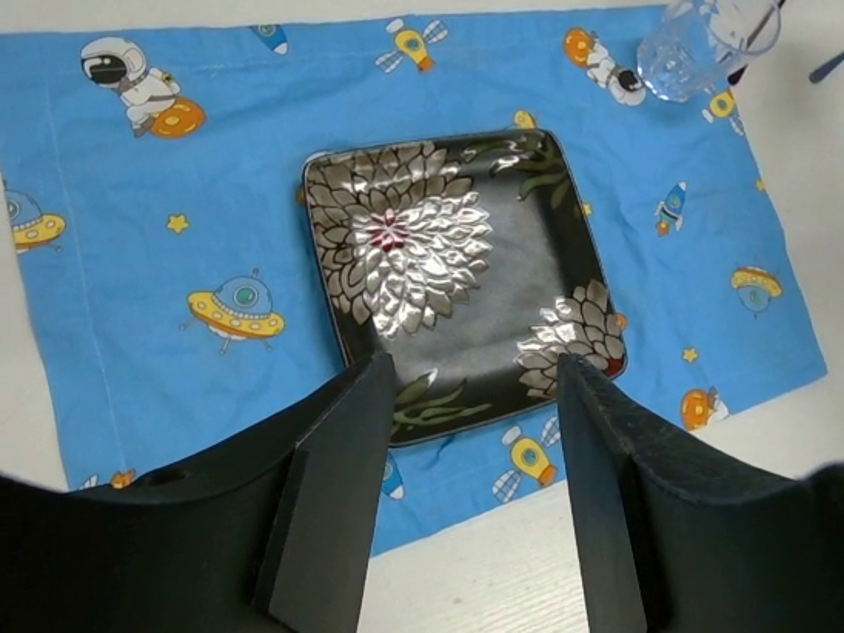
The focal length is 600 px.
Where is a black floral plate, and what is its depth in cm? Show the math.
Location: (458, 257)
Opposite edges: (426, 142), (504, 416)
Size in pixels = sqrt((504 - 426)^2 + (416 - 142)^2) = 285 px
Actual size ≈ 19.3 cm
Depth = focal length * actual size / size in pixels = 600 * 19.3 / 285 = 40.6 cm
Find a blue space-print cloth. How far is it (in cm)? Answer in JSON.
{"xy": [154, 147], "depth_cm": 37.2}
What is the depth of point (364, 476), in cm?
11.9
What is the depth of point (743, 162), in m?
0.54
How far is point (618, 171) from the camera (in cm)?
48.7
